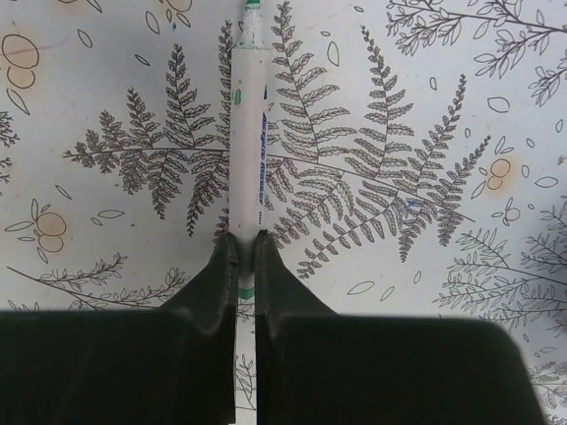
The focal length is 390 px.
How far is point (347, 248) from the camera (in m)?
0.161
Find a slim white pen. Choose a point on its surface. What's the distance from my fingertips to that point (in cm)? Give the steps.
Where the fingertips would meet: at (248, 243), depth ≈ 14.9 cm
Slim white pen: at (248, 120), depth ≈ 13.0 cm
Forward = object depth - fingertip depth = 13.0 - 14.9 = -1.9 cm
Right of the fingertips ≈ 0.0 cm
Down from the fingertips ≈ -4.3 cm
Distance = sqrt(forward^2 + right^2 + down^2) = sqrt((-1.9)^2 + 0.0^2 + (-4.3)^2) = 4.7 cm
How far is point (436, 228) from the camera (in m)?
0.163
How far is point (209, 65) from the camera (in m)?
0.128
